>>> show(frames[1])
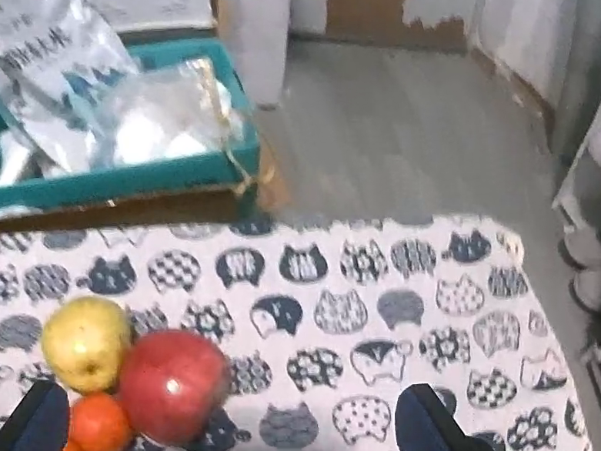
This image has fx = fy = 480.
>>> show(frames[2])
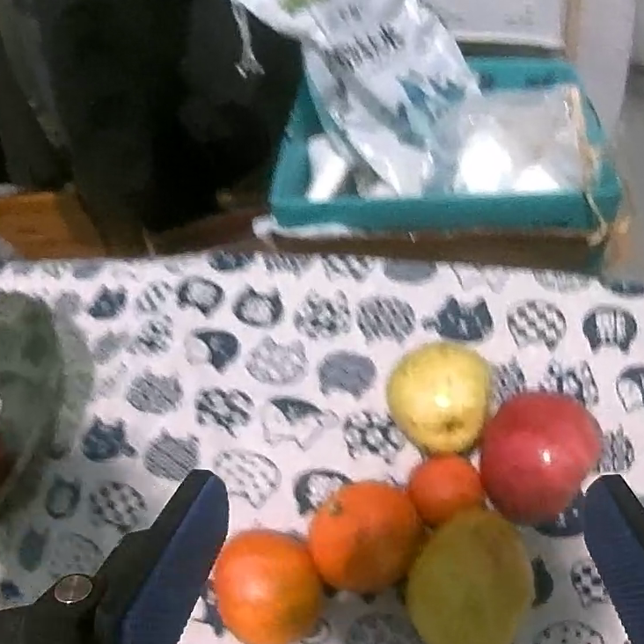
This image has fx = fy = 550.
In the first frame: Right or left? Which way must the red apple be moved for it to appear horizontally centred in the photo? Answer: right
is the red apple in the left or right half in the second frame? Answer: right
